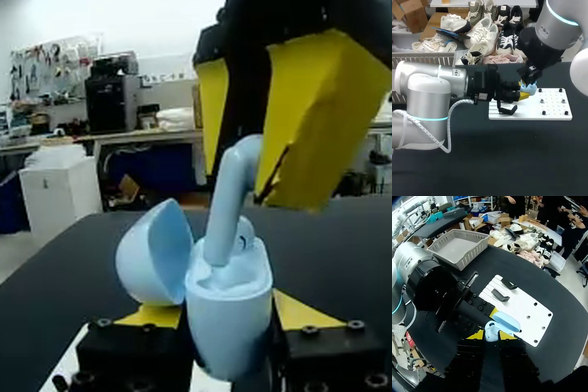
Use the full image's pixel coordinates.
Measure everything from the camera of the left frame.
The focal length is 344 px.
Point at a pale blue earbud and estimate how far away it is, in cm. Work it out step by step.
Position in the image: (233, 179)
Endpoints: (213, 266), (245, 136)
Span in the image = √((245 − 213)² + (266 − 136)²) = 134 px
Real span ≈ 3.4 cm
Distance from the camera = focal length × real span ÷ span in the image = 344 × 3.4 ÷ 134 = 8.7 cm
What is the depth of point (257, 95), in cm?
9.6
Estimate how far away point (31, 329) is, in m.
0.30
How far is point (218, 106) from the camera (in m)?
0.10
